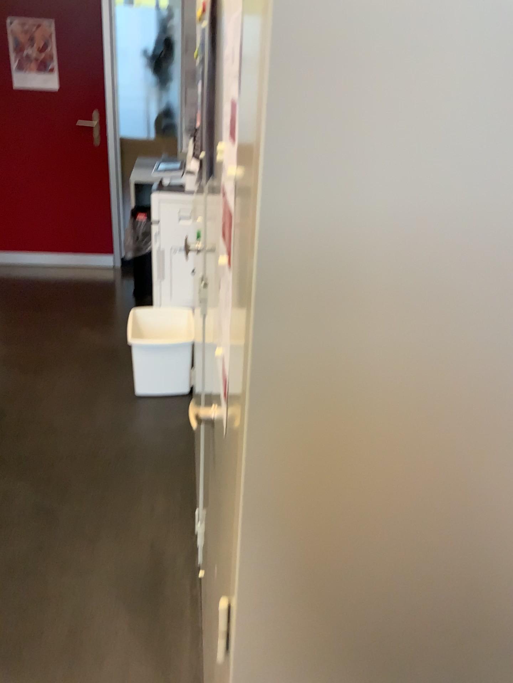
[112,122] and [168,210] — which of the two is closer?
[168,210]

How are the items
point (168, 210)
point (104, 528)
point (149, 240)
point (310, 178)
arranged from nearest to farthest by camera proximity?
point (310, 178), point (104, 528), point (168, 210), point (149, 240)

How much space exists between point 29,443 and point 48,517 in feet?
1.54

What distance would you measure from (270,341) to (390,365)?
3.8 inches

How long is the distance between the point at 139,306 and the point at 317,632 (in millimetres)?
3142

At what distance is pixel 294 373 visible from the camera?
44 cm

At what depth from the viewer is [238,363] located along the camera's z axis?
1.72 ft

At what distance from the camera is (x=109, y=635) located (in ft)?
5.25

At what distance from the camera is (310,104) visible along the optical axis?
14.1 inches

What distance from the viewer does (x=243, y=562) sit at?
500mm

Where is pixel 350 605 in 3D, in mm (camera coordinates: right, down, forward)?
(95, 274, 572)

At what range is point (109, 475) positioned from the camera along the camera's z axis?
221 cm

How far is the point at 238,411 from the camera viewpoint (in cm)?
54

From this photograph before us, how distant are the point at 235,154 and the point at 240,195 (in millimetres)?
35

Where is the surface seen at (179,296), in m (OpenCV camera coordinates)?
(-0.42, -0.21, 3.11)

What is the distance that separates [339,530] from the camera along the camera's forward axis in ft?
1.66

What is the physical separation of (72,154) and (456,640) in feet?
13.7

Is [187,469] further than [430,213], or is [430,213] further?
[187,469]

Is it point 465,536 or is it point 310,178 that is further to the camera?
point 465,536

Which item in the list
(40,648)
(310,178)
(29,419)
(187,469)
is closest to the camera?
(310,178)

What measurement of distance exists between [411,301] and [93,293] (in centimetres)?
365

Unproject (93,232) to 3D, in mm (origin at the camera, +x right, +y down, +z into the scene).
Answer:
(-1253, -790, 4391)

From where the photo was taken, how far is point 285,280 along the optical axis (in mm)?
407
